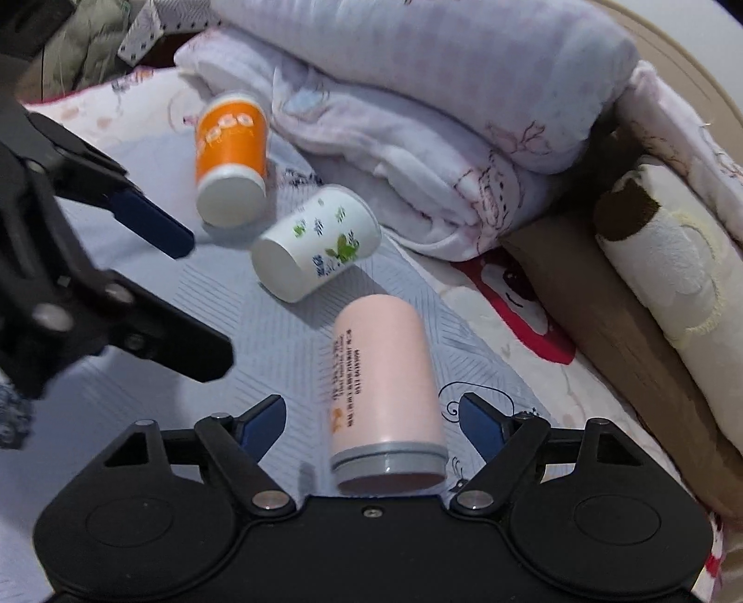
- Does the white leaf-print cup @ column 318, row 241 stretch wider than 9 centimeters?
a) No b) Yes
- a
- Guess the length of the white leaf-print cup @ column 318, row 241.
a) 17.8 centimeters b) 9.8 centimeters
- b
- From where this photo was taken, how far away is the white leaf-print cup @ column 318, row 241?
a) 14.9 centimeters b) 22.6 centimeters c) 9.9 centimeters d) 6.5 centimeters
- b
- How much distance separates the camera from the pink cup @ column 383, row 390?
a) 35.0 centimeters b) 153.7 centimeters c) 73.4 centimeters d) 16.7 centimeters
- d
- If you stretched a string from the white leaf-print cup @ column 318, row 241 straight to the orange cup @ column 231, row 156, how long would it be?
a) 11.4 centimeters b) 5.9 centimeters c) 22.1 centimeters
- a
